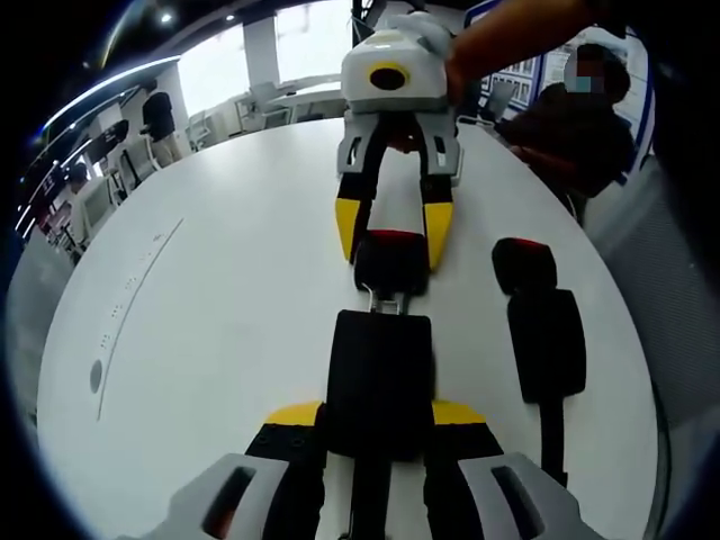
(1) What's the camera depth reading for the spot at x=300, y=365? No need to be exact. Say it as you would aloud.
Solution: Fourteen centimetres
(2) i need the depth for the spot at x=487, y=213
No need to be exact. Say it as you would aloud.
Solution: Twenty-three centimetres
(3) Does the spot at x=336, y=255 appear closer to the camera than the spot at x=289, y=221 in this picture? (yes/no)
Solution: Yes
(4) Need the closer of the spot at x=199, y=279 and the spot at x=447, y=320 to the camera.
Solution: The spot at x=447, y=320
